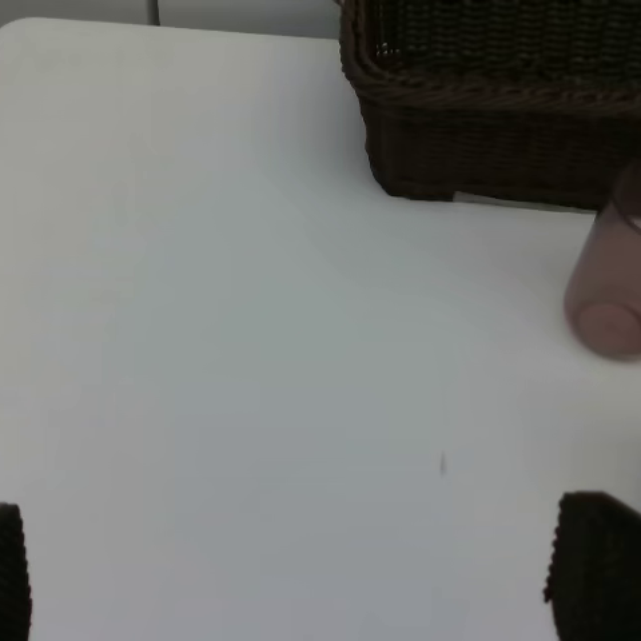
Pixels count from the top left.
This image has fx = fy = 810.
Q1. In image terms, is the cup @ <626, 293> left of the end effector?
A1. Nope

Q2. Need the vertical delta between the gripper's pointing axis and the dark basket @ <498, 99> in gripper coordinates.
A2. 15 mm up

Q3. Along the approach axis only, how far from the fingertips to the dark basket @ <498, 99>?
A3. 357 mm

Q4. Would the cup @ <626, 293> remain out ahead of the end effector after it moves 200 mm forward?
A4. Yep

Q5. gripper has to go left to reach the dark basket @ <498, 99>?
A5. Nope

